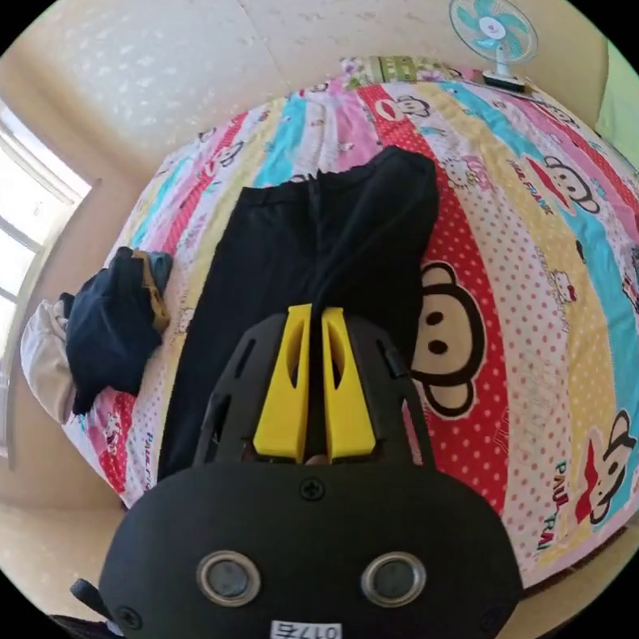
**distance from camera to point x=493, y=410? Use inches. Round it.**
It's about 8 inches away.

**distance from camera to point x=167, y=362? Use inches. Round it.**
It's about 15 inches away.

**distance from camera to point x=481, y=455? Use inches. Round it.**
It's about 8 inches away.

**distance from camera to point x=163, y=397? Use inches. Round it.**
It's about 14 inches away.

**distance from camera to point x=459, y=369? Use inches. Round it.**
It's about 10 inches away.

